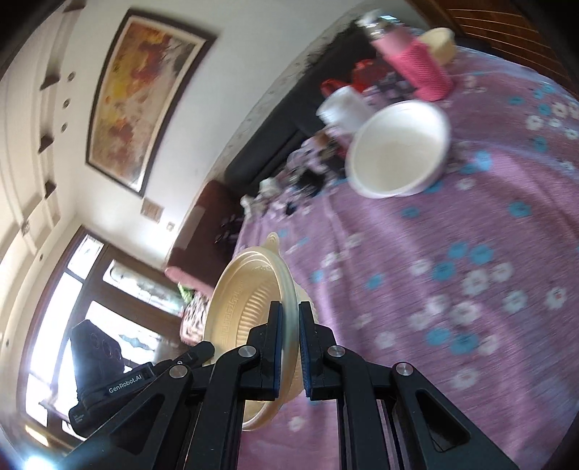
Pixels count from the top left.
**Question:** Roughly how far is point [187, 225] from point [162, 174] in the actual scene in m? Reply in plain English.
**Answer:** Close to 0.883 metres.

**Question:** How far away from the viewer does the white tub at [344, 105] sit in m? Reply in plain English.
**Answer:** Approximately 0.324 metres.

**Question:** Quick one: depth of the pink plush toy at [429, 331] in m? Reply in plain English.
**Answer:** This photo doesn't show any pink plush toy.

